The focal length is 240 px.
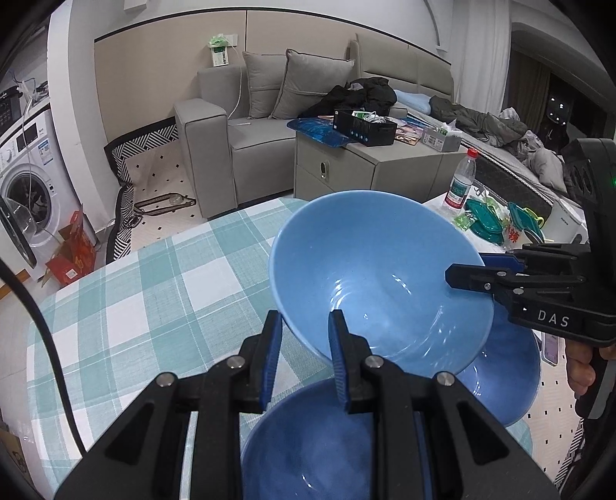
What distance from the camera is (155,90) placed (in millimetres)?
1001

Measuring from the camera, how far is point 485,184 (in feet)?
3.68

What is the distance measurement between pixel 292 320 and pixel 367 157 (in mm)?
572

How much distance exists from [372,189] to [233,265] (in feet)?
1.45

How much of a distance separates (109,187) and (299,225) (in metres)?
1.50

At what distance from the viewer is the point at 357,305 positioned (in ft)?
0.67

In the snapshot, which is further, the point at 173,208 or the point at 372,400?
the point at 173,208

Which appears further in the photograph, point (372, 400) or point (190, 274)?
point (190, 274)

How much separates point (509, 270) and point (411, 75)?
8.671 feet

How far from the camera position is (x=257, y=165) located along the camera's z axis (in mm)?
1023

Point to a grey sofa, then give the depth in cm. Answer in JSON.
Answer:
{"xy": [239, 127], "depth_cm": 112.0}

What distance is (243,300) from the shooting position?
1.015 feet

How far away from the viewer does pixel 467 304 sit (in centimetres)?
15.0

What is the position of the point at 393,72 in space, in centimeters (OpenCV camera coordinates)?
(81.6, -173.1, 161.5)

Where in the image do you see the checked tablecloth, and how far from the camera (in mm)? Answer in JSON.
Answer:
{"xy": [154, 300], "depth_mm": 293}

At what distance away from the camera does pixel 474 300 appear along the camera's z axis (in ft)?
0.48

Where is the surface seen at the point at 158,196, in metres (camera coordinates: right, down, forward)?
(-0.957, -0.382, 1.271)

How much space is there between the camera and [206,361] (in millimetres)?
244

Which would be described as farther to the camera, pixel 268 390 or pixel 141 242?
pixel 141 242
